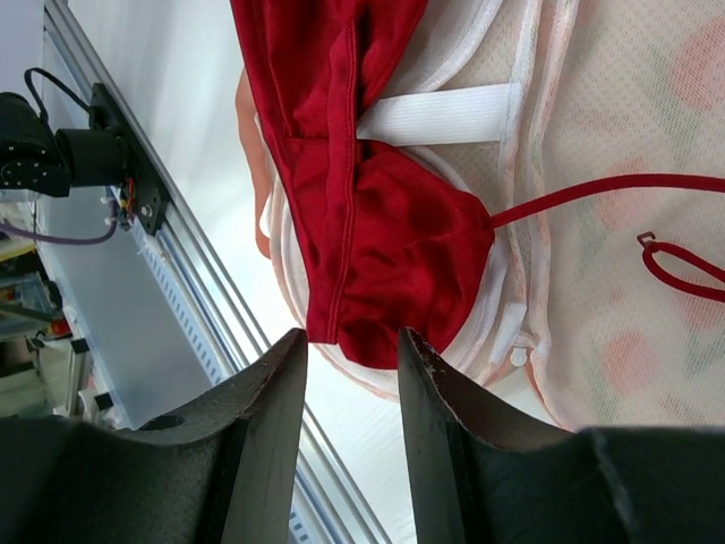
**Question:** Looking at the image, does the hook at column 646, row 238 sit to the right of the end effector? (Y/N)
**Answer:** Y

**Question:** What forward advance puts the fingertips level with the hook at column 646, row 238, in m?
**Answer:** 0.042 metres

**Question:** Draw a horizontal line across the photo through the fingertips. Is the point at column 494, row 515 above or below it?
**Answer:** below

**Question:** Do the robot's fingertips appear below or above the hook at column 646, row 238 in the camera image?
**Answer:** below

